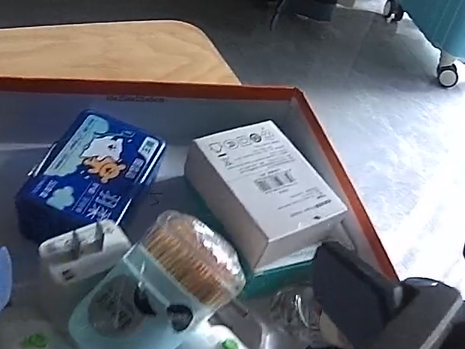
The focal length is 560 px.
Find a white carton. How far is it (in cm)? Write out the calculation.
Pixel: (263, 192)
Edge pixels: (223, 131), (307, 249)
Size in pixels = sqrt((307 - 223)^2 + (249 - 131)^2) = 145 px
Actual size ≈ 8.0 cm
Distance from the camera = focal length * actual size / size in pixels = 560 * 8.0 / 145 = 30.9 cm
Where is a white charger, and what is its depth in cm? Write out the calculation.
Pixel: (80, 255)
Edge pixels: (39, 301), (108, 219)
Size in pixels = sqrt((108 - 39)^2 + (301 - 219)^2) = 107 px
Actual size ≈ 5.0 cm
Distance from the camera = focal length * actual size / size in pixels = 560 * 5.0 / 107 = 26.2 cm
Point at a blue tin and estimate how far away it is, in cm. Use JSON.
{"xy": [91, 184], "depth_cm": 30.0}
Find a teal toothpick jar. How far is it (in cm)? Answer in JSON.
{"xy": [155, 296], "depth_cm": 21.3}
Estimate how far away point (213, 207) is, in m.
0.30
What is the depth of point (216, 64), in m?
0.48
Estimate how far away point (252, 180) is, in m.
0.29
